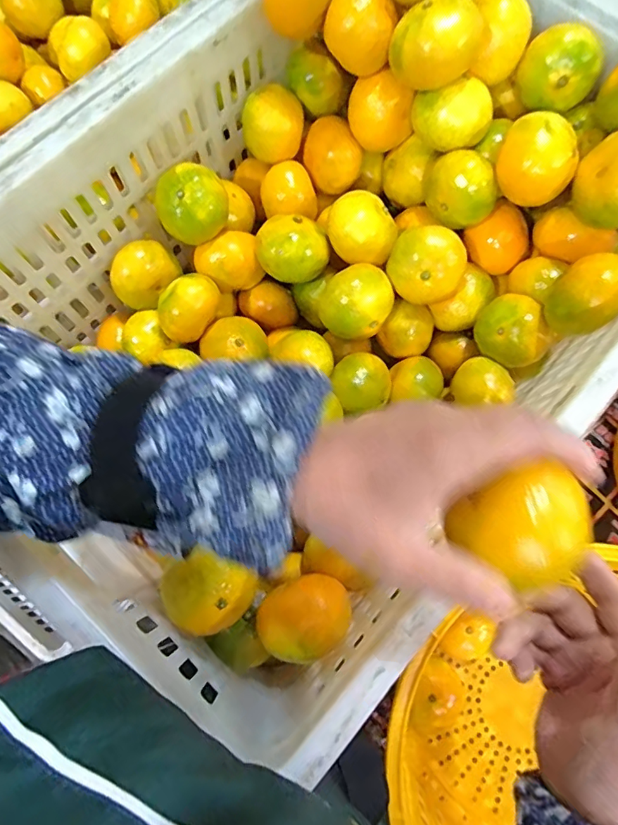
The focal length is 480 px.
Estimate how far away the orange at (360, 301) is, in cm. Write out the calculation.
Edge pixels: (317, 302), (394, 302)
Real size: about 6.9 cm
Size in the image = 394 - 317 = 77 px
Distance from the camera = focal length * real size / size in the image = 480 * 6.9 / 77 = 43.0 cm
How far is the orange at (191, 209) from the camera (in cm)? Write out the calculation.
Edge pixels: (189, 162), (189, 246)
Real size: about 7.8 cm
Size in the image = 246 - 162 = 84 px
Distance from the camera = focal length * real size / size in the image = 480 * 7.8 / 84 = 44.6 cm
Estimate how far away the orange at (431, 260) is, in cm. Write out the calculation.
Edge pixels: (385, 265), (467, 265)
Real size: about 7.3 cm
Size in the image = 467 - 385 = 82 px
Distance from the camera = focal length * real size / size in the image = 480 * 7.3 / 82 = 42.7 cm
